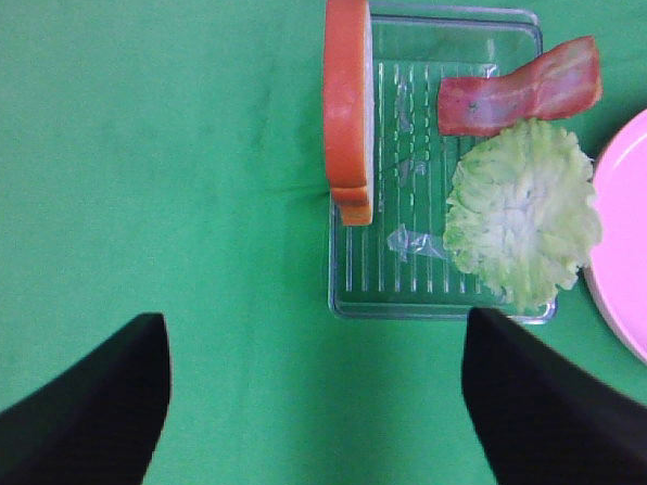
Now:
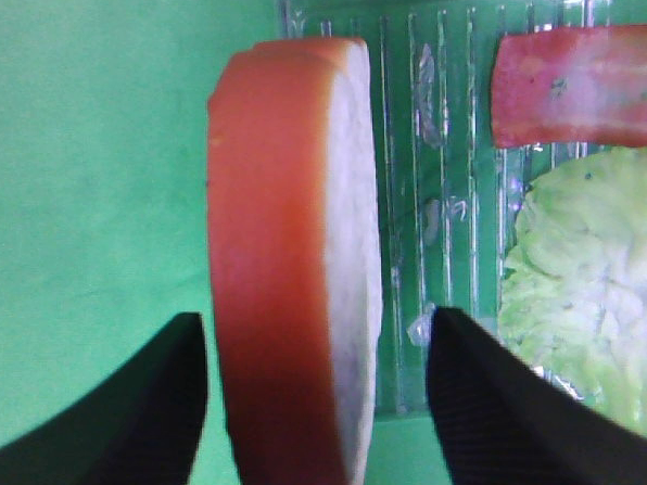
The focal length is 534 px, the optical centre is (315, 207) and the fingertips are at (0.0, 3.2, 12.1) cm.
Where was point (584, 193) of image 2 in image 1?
[489, 159]
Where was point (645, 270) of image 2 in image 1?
[523, 193]
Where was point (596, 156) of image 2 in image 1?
[493, 138]
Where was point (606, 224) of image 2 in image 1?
[502, 175]
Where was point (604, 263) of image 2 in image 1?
[503, 198]
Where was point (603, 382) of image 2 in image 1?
[509, 277]
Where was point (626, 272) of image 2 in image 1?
[514, 199]
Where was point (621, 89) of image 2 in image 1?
[504, 106]
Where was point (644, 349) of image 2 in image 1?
[528, 240]
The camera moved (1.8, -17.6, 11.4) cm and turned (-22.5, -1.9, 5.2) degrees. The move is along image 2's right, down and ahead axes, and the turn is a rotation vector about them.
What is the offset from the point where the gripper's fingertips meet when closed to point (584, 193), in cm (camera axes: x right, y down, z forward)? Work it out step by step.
Same point in image 1: (489, 159)
Lens distortion: small
Without the rotation = (489, 159) rotated by (22.5, 1.9, -5.2) degrees = (517, -95)
Shift in y = -95 − 193 = -288 px
Pixels from centre = -95 − 207 = -302 px
Depth = (focal length × move down − pixels from centre × move ahead) / shift = (534 × (-17.6) − (-302) × 11.4) / (-288) = (-9398.4 − (-3442.8)) / (-288) = -5955.6 / (-288) = 20.7 cm
Right of the camera = (x − centre x) × depth / focal length = (584 − 315) × 20.7 / 534 = 10.4 cm
Down from the camera = (y − centre y) × depth / focal length = (193 − 207) × 20.7 / 534 = -0.5 cm
From the fingertips = (right, down, depth) − fingertips = (10.4, -0.5, 20.7) − (0.0, 3.2, 12.1) = (10.4, -3.7, 8.6) cm
Would the fingertips close on that exact spot? no
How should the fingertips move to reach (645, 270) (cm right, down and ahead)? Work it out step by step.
Same point in image 1: (523, 193)
Lens distortion: small
Without the rotation = (523, 193) rotated by (22.5, 1.9, -5.2) degrees = (554, -56)
Shift in y = -56 − 270 = -326 px
Pixels from centre = -56 − 207 = -263 px
Depth = (focal length × move down − pixels from centre × move ahead) / shift = (534 × (-17.6) − (-263) × 11.4) / (-326) = (-9398.4 − (-2998.2)) / (-326) = -6400.2 / (-326) = 19.6 cm
Right of the camera = (x − centre x) × depth / focal length = (645 − 315) × 19.6 / 534 = 12.1 cm
Down from the camera = (y − centre y) × depth / focal length = (270 − 207) × 19.6 / 534 = 2.3 cm
From the fingertips = (right, down, depth) − fingertips = (12.1, 2.3, 19.6) − (0.0, 3.2, 12.1) = (12.1, -0.9, 7.5) cm
Would the fingertips close on that exact spot? no
